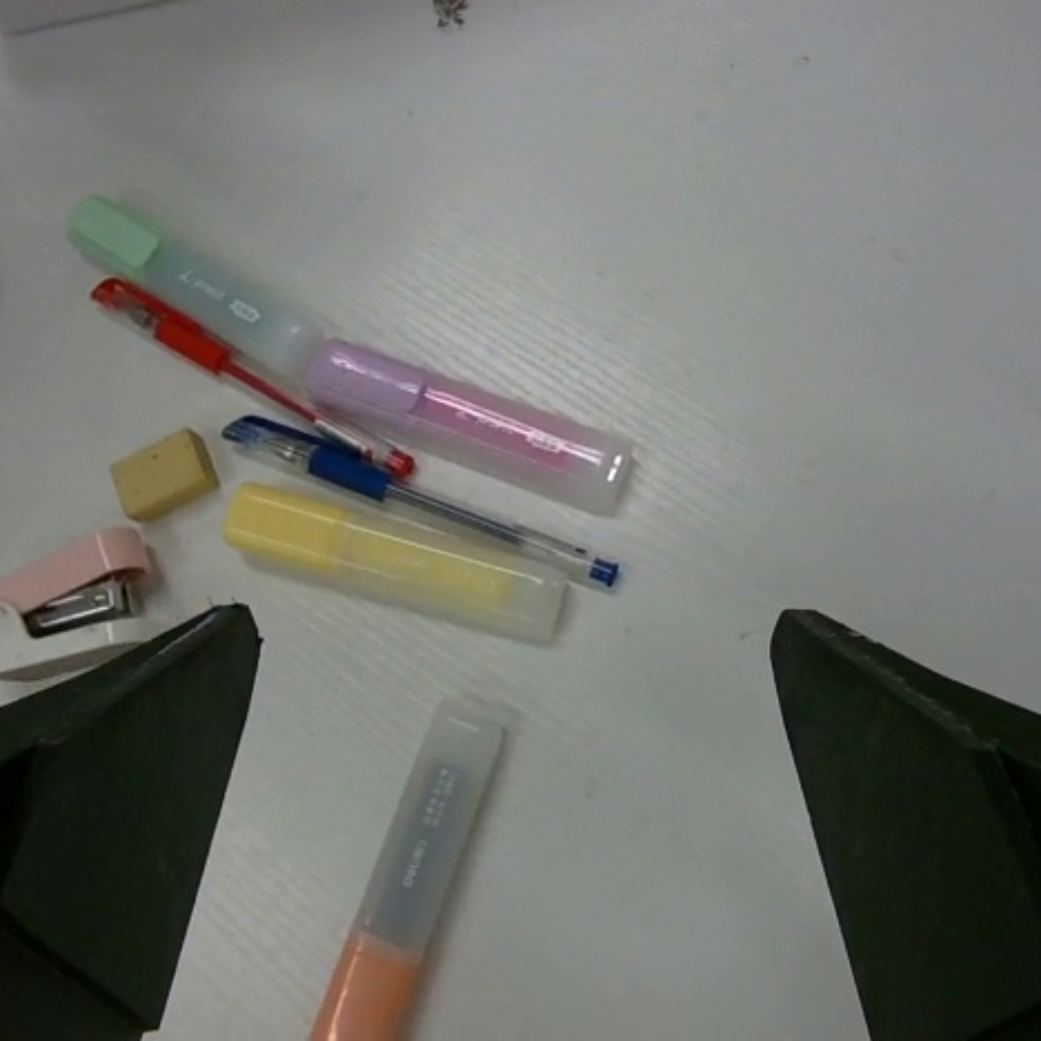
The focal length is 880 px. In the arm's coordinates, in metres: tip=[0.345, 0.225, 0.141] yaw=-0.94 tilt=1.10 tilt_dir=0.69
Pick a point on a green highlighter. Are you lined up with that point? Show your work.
Green highlighter: pixel (187, 270)
Going straight down, the gripper lands at: (571, 671)
Offset right in the picture: about -0.138 m
Offset up in the picture: about 0.148 m
Picture right, in the arm's axes = (cos(yaw), sin(yaw)) = (cos(-0.94), sin(-0.94)) = (0.590, -0.808)
Picture up, in the arm's axes = (-sin(yaw), cos(yaw)) = (0.808, 0.590)
Move = offset right * picture right + offset up * picture up = -0.138 * (0.590, -0.808) + 0.148 * (0.808, 0.590) = (0.038, 0.199) m
New position = tip + move = (0.345, 0.225) + (0.038, 0.199) = (0.383, 0.424) m
Distance to move = sqrt(0.038^2 + 0.199^2) = 0.203 m
Lined up (within 0.02 m)? 0.203 >= 0.02, so no
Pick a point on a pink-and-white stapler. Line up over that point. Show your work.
Pink-and-white stapler: pixel (47, 608)
Going straight down, the gripper lands at: (571, 671)
Offset right in the picture: about -0.174 m
Offset up in the picture: about 0.022 m
Picture right, in the arm's axes = (cos(yaw), sin(yaw)) = (cos(-0.94), sin(-0.94)) = (0.590, -0.808)
Picture up, in the arm's axes = (-sin(yaw), cos(yaw)) = (0.808, 0.590)
Move = offset right * picture right + offset up * picture up = -0.174 * (0.590, -0.808) + 0.022 * (0.808, 0.590) = (-0.085, 0.154) m
New position = tip + move = (0.345, 0.225) + (-0.085, 0.154) = (0.260, 0.379) m
Distance to move = sqrt((-0.085)^2 + 0.154^2) = 0.176 m
Lined up to begin with (within 0.02 m)? 0.176 >= 0.02, so no
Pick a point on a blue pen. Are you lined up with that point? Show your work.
Blue pen: pixel (417, 499)
Going straight down, the gripper lands at: (571, 671)
Offset right in the picture: about -0.051 m
Offset up in the picture: about 0.059 m
Picture right, in the arm's axes = (cos(yaw), sin(yaw)) = (cos(-0.94), sin(-0.94)) = (0.590, -0.808)
Picture up, in the arm's axes = (-sin(yaw), cos(yaw)) = (0.808, 0.590)
Move = offset right * picture right + offset up * picture up = -0.051 * (0.590, -0.808) + 0.059 * (0.808, 0.590) = (0.018, 0.076) m
New position = tip + move = (0.345, 0.225) + (0.018, 0.076) = (0.363, 0.301) m
Distance to move = sqrt(0.018^2 + 0.076^2) = 0.078 m
Lined up (within 0.02 m)? 0.078 >= 0.02, so no
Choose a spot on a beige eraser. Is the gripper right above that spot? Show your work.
Beige eraser: pixel (163, 474)
Going straight down, the gripper lands at: (571, 671)
Offset right in the picture: about -0.141 m
Offset up in the picture: about 0.070 m
Picture right, in the arm's axes = (cos(yaw), sin(yaw)) = (cos(-0.94), sin(-0.94)) = (0.590, -0.808)
Picture up, in the arm's axes = (-sin(yaw), cos(yaw)) = (0.808, 0.590)
Move = offset right * picture right + offset up * picture up = -0.141 * (0.590, -0.808) + 0.070 * (0.808, 0.590) = (-0.027, 0.155) m
New position = tip + move = (0.345, 0.225) + (-0.027, 0.155) = (0.318, 0.380) m
Distance to move = sqrt((-0.027)^2 + 0.155^2) = 0.157 m
Lined up (within 0.02 m)? 0.157 >= 0.02, so no
